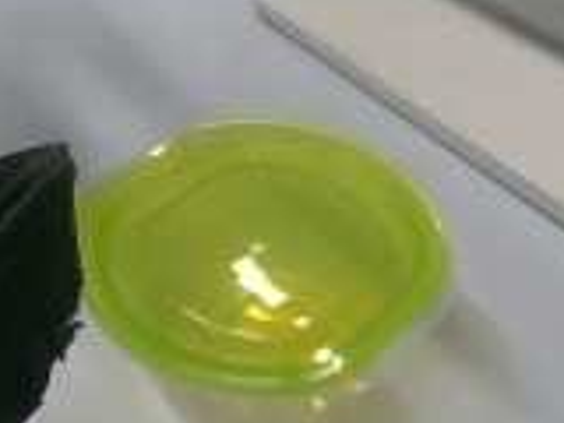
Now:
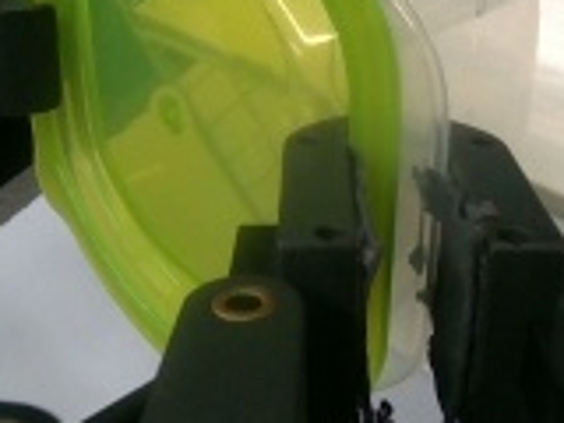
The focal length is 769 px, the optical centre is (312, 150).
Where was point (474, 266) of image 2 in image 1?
on the gripper
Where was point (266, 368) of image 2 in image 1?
on the gripper
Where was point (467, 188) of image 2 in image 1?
on the gripper
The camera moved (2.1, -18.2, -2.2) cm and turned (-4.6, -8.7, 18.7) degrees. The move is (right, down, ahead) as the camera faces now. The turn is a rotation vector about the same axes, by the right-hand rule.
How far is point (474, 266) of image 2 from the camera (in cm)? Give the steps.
Match in image 1: it moves with the camera, so can't triangulate
Estimated depth: about 7.6 cm
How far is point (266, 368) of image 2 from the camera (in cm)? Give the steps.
Match in image 1: it moves with the camera, so can't triangulate
Estimated depth: about 6.1 cm
